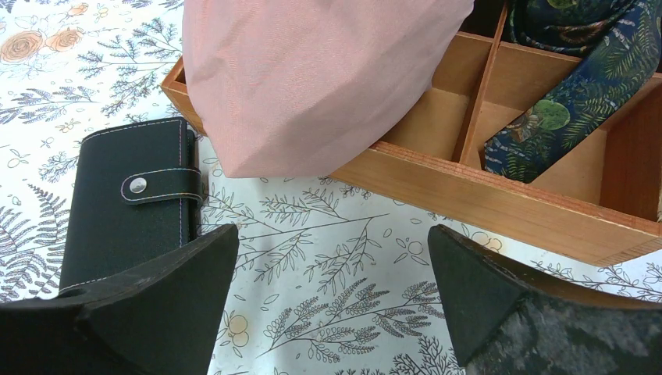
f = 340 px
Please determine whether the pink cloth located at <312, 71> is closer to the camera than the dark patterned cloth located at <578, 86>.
yes
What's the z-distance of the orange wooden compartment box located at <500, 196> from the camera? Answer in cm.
15.5
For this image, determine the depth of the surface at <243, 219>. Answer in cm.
20.7
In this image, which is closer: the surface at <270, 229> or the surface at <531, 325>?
surface at <531, 325>
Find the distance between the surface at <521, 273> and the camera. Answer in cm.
9.0
